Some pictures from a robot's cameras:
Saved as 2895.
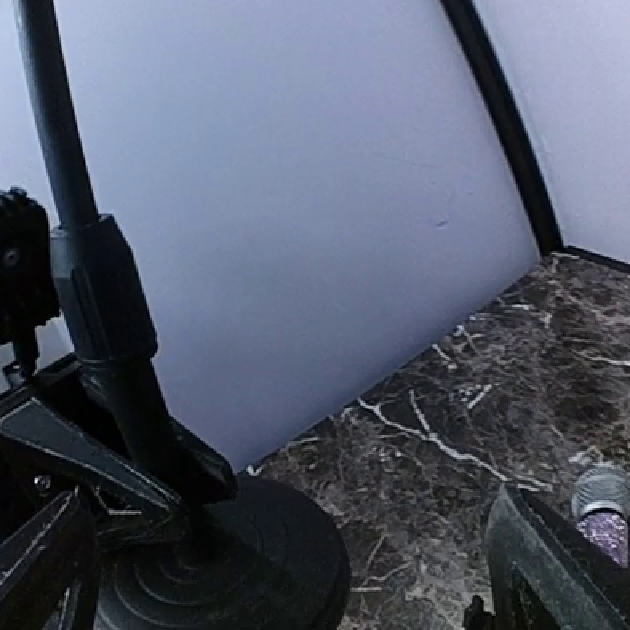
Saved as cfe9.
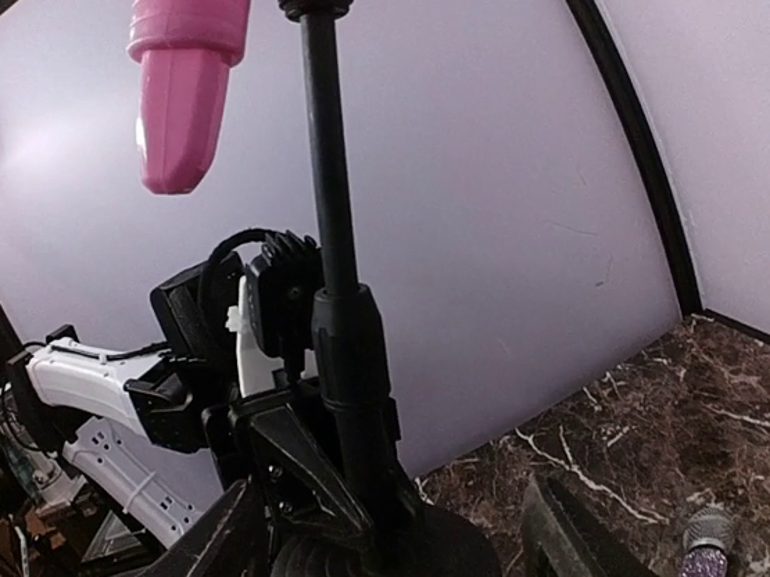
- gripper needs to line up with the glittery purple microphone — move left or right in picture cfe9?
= right
